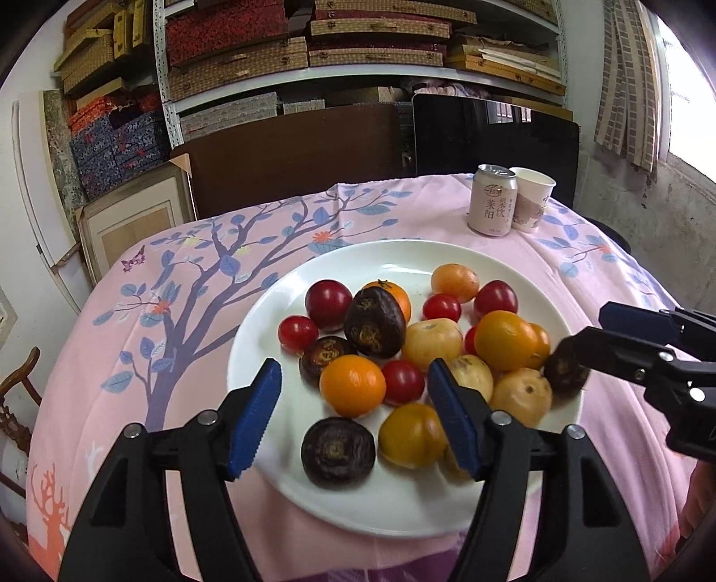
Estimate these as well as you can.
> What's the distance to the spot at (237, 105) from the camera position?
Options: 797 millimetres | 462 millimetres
797 millimetres
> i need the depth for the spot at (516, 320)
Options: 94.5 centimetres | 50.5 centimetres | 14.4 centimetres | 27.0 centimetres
14.4 centimetres
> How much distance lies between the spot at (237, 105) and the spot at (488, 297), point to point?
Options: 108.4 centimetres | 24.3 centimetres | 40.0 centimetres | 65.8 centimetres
108.4 centimetres
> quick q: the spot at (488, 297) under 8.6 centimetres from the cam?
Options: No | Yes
No
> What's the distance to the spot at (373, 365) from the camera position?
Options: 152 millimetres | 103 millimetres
152 millimetres
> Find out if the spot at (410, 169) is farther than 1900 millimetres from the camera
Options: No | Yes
No
